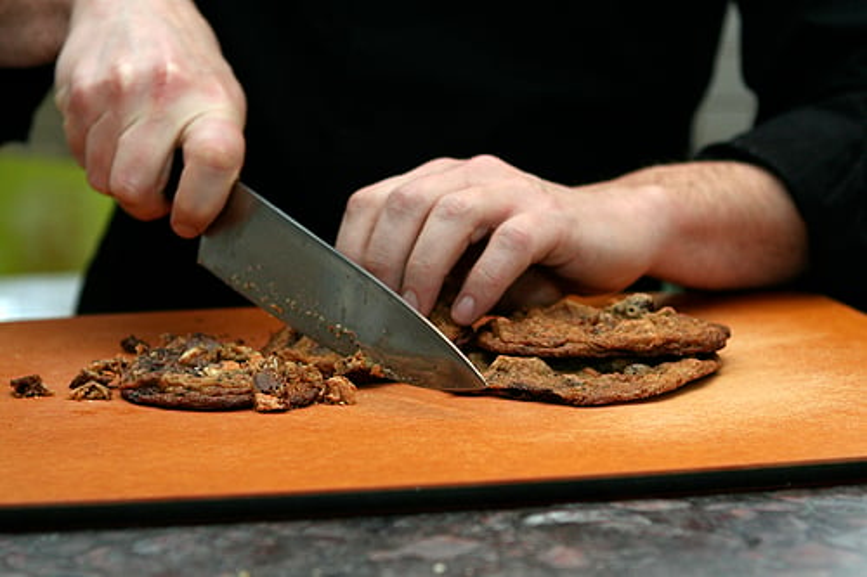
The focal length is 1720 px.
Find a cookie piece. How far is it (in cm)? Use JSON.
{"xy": [602, 331], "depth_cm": 91.6}
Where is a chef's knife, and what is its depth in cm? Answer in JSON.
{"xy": [326, 295], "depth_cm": 94.1}
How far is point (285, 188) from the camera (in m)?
1.26
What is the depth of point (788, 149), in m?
1.12
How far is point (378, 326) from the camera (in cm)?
91.9
